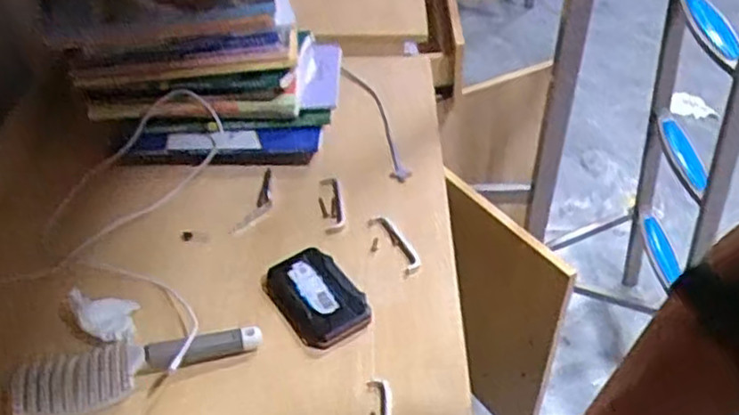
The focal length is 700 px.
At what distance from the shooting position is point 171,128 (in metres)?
0.950

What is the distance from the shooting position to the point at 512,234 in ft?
3.624

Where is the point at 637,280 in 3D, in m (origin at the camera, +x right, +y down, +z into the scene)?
(0.623, 0.170, 1.630)

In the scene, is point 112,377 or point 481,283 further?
point 481,283

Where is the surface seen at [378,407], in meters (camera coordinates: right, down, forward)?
(0.009, 0.191, 0.673)

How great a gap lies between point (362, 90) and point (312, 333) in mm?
508

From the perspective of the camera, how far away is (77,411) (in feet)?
2.185

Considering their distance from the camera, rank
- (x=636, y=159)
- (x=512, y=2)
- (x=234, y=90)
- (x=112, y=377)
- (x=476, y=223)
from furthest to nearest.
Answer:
(x=512, y=2) → (x=636, y=159) → (x=476, y=223) → (x=234, y=90) → (x=112, y=377)

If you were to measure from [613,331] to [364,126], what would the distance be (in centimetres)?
85.0

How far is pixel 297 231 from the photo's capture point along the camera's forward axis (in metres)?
0.862

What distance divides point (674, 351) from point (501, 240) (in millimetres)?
686

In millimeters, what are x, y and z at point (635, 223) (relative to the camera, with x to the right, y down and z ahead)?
(577, 36, 1525)

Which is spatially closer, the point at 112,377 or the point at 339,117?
the point at 112,377

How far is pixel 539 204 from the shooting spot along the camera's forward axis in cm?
132.9

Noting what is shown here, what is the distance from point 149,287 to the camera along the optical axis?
783mm

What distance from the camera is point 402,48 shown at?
1208 mm

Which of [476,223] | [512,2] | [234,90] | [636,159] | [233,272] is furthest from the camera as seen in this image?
[512,2]

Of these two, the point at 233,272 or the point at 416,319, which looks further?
the point at 233,272

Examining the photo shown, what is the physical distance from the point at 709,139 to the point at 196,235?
1771 mm

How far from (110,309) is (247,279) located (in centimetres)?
15.8

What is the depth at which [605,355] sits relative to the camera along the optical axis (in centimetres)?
151.5

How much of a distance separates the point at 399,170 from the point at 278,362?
33.2 cm

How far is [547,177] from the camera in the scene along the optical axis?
51.83 inches
